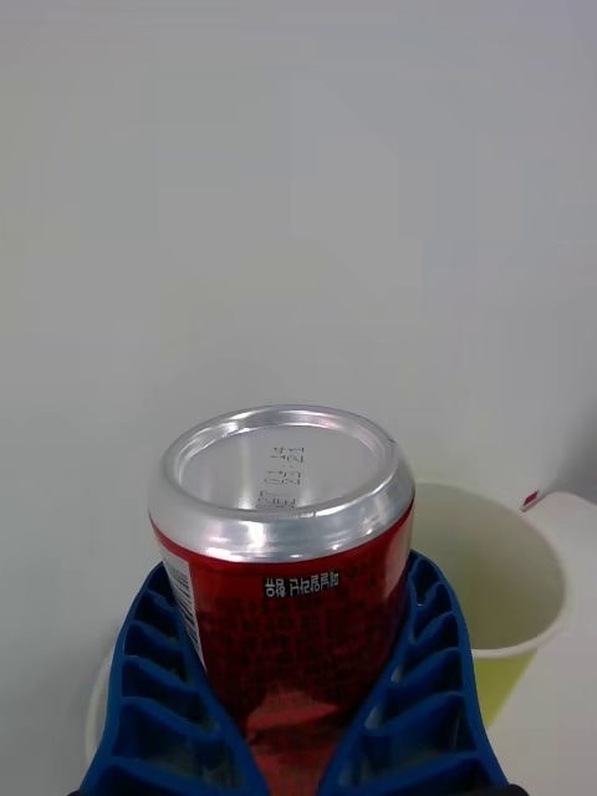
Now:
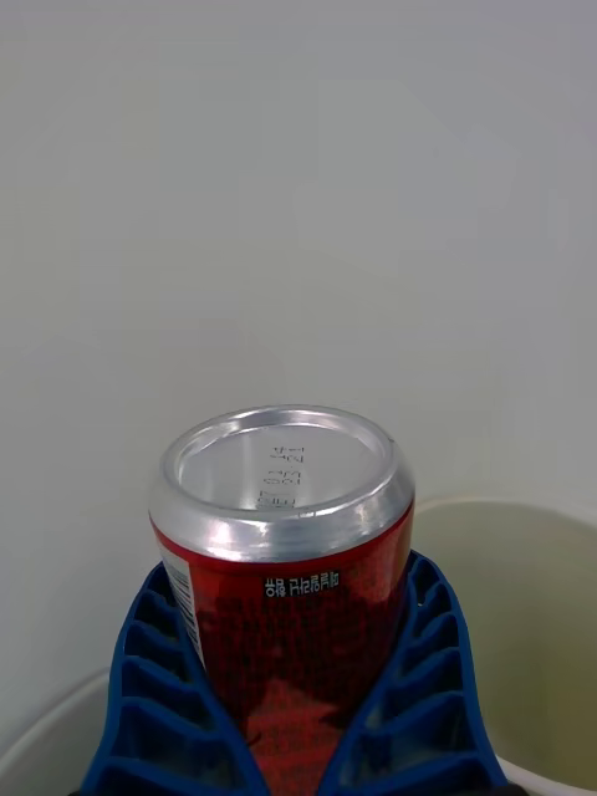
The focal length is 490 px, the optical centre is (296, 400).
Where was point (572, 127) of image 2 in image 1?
[492, 223]
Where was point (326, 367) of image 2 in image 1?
[311, 395]
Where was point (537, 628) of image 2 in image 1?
[448, 568]
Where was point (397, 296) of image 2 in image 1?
[360, 346]
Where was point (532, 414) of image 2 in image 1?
[459, 418]
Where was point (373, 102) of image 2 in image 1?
[349, 231]
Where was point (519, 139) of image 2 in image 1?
[451, 236]
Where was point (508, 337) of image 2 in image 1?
[441, 366]
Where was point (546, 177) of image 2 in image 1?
[472, 257]
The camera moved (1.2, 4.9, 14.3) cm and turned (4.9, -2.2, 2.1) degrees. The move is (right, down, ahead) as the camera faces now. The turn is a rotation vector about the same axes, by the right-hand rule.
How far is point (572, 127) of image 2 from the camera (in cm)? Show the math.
Same point in image 1: (492, 223)
Lens distortion: small
With the camera's turn undone = (492, 223) rotated by (-4.9, 2.2, -2.1) degrees = (503, 259)
Disparity in y = 259 − 127 = 132 px
Pixels from centre = 259 − 400 = -141 px
Depth = (focal length × move down − pixels from centre × move ahead) ÷ disparity = (490 × 4.9 − (-141) × 14.3) ÷ 132 = (2401 − (-2016.3)) ÷ 132 = 4417.3 ÷ 132 = 33.5 cm
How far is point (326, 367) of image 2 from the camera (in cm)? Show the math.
Same point in image 1: (311, 395)
Lens distortion: small
With the camera's turn undone = (311, 395) rotated by (-4.9, 2.2, -2.1) degrees = (331, 436)
Disparity in y = 436 − 367 = 69 px
Pixels from centre = 436 − 400 = 36 px
Depth = (focal length × move down − pixels from centre × move ahead) ÷ disparity = (490 × 4.9 − 36 × 14.3) ÷ 69 = (2401 − 514.8) ÷ 69 = 1886.2 ÷ 69 = 27.3 cm
